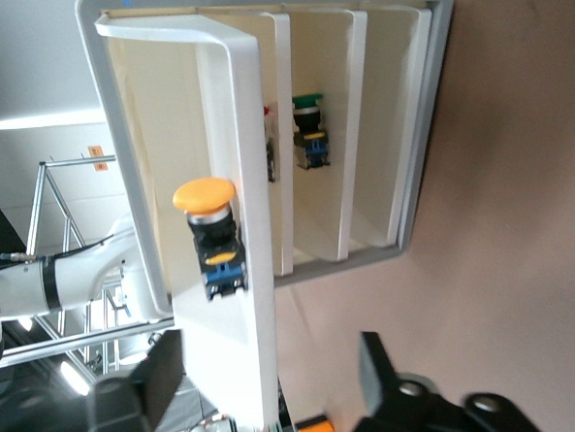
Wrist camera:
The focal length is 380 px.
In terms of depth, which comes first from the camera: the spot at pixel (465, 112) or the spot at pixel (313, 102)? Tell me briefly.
The spot at pixel (465, 112) is closer to the camera.
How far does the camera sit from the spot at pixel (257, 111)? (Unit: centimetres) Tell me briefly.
17.4 centimeters.
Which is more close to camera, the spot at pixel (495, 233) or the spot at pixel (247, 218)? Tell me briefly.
The closer one is the spot at pixel (247, 218).
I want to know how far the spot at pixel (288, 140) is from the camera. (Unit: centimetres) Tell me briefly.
I'd say 32.7 centimeters.
